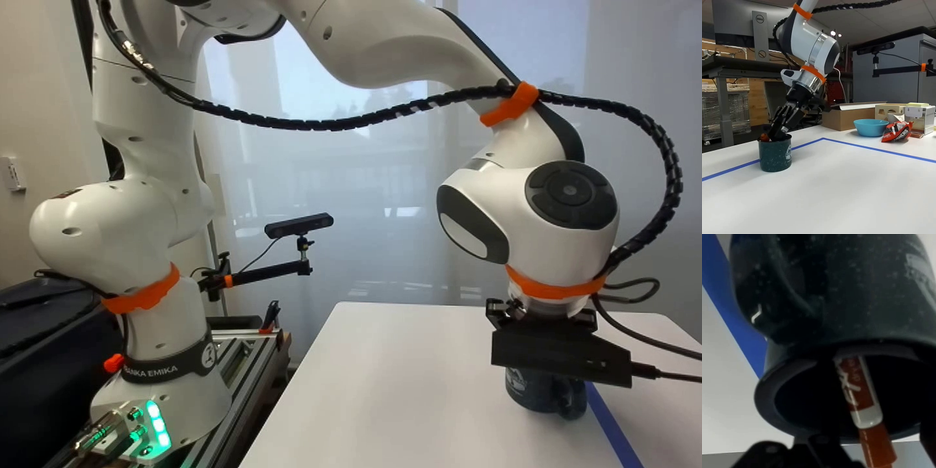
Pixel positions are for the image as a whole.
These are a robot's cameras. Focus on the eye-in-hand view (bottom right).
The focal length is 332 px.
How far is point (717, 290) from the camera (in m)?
0.218
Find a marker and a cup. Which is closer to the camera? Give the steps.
Marker: pixel (859, 391), depth ≈ 17.7 cm
Cup: pixel (853, 292), depth ≈ 13.8 cm
Depths: 13.8 < 17.7
Closer: cup
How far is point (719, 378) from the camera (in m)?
0.309
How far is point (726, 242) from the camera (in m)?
0.188
